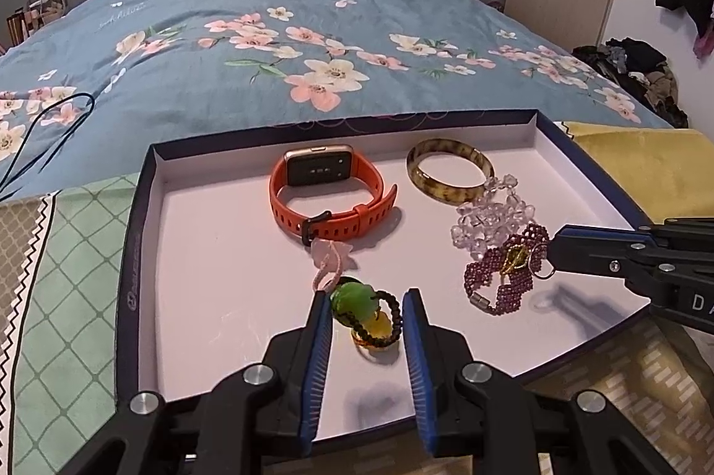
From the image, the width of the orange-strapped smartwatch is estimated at 7 cm.
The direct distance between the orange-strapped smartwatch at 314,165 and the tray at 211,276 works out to 9 cm.
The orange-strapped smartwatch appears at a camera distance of 23 cm.
